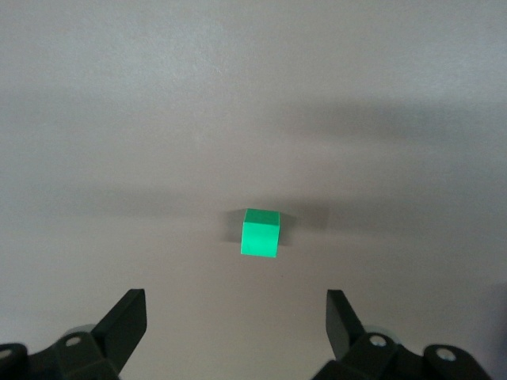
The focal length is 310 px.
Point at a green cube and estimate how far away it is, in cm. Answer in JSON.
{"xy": [261, 223], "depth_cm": 26.8}
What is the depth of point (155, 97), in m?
0.269
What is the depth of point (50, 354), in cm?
10.1
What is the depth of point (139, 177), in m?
0.292
